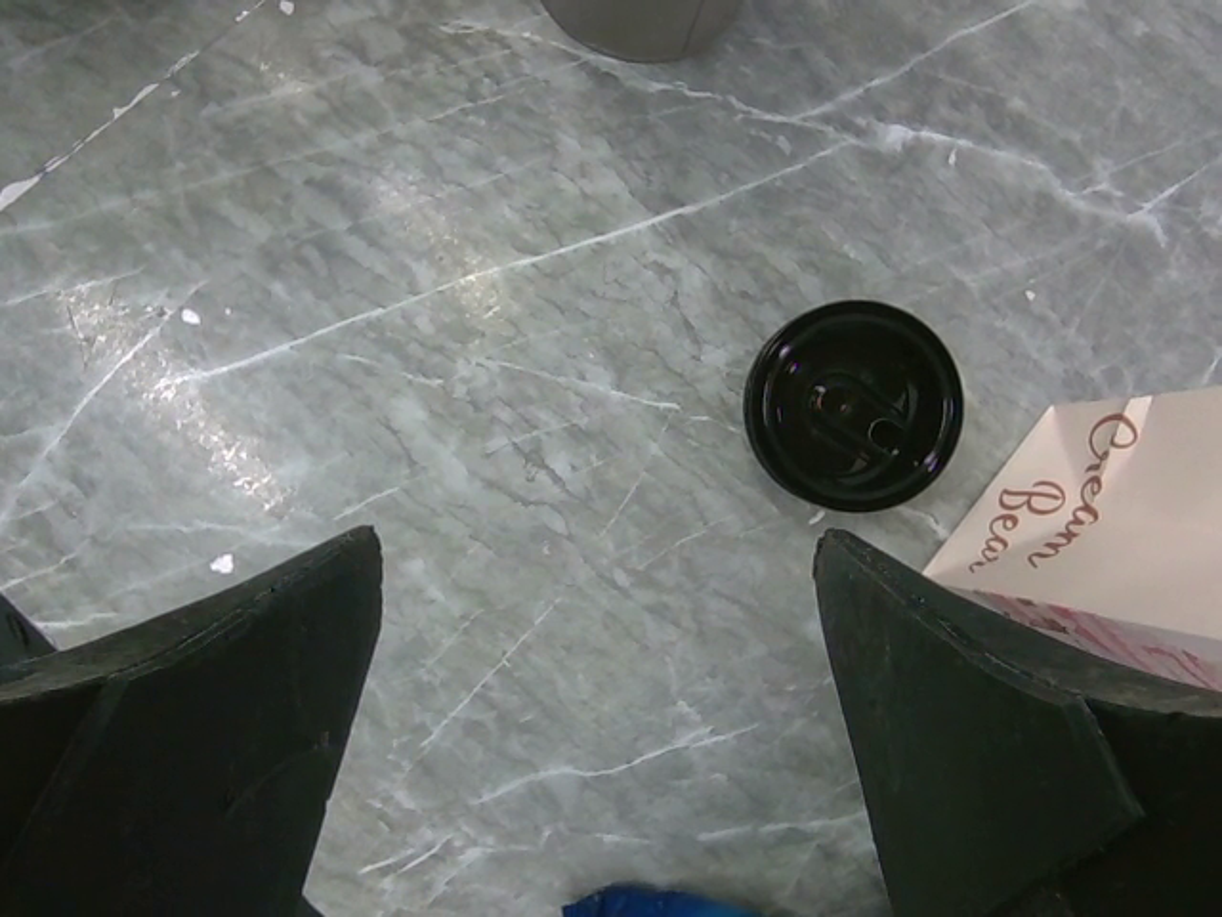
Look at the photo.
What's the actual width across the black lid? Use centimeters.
Approximately 9.1 cm
